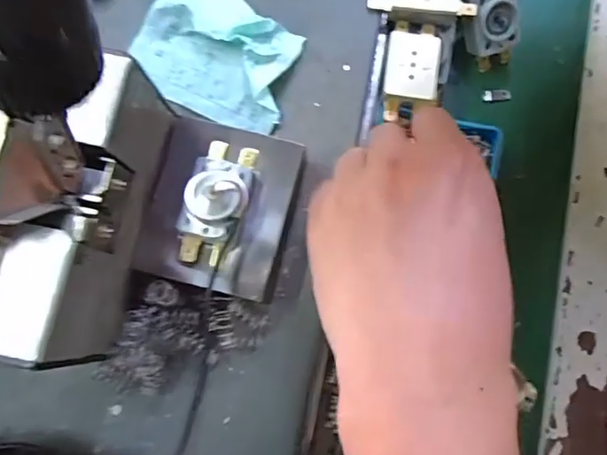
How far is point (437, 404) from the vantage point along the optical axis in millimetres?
160

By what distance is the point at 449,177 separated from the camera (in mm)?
198

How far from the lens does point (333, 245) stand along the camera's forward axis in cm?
20.2

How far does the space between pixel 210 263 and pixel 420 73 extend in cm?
15.2

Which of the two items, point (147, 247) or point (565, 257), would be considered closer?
point (147, 247)

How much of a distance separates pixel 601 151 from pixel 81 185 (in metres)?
0.29

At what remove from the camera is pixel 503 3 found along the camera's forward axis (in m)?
0.30

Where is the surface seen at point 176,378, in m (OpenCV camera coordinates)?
(-0.064, 0.076, 0.277)

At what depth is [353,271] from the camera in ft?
0.62

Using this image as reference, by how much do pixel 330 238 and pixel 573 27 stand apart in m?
0.24

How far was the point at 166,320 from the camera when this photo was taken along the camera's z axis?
265mm

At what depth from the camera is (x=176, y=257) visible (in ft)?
0.86

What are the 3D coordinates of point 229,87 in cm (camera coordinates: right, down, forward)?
(-4.1, -7.7, 29.8)

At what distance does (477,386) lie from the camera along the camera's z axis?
6.51 inches

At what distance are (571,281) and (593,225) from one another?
3.7 cm

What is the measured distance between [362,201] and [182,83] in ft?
0.48

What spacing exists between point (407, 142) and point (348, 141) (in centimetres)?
8.4

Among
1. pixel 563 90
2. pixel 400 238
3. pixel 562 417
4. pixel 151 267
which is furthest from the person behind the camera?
pixel 563 90

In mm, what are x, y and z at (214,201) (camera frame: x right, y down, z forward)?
(-40, -12, 248)

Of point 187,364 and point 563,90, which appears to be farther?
point 563,90

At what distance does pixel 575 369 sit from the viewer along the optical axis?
29.5 cm

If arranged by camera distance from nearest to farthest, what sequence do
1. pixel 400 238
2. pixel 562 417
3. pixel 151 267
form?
1. pixel 400 238
2. pixel 151 267
3. pixel 562 417

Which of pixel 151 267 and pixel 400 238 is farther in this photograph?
pixel 151 267
